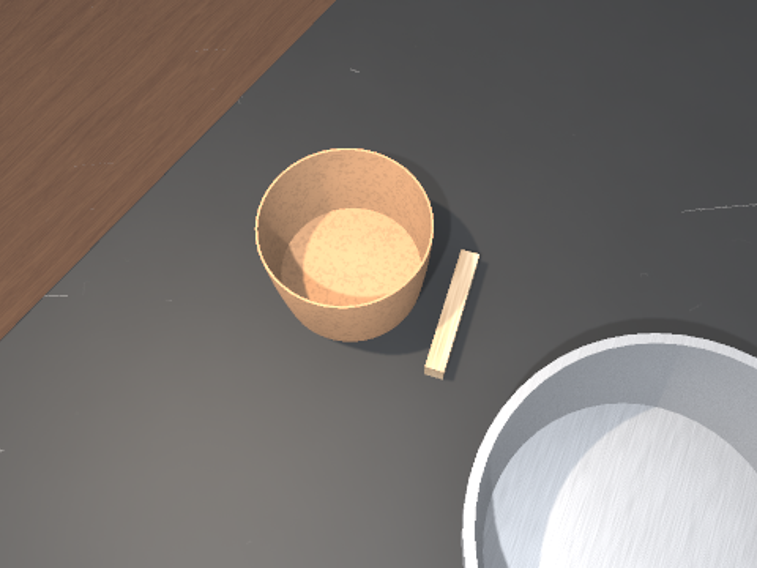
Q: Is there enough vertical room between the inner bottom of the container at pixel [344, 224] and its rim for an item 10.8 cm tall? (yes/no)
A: No
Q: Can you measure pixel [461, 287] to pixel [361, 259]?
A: 6.0 cm
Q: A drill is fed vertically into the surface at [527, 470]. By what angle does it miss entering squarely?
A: 0°
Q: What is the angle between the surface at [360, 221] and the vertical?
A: 90°
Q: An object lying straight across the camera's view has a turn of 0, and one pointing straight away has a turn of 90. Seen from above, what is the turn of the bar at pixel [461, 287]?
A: 72°
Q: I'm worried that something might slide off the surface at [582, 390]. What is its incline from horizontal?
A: 79°
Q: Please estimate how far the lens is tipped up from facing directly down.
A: 23°
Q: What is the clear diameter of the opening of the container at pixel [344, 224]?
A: 8.8 cm
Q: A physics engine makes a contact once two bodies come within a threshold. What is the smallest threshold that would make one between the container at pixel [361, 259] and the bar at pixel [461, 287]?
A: 1.5 cm
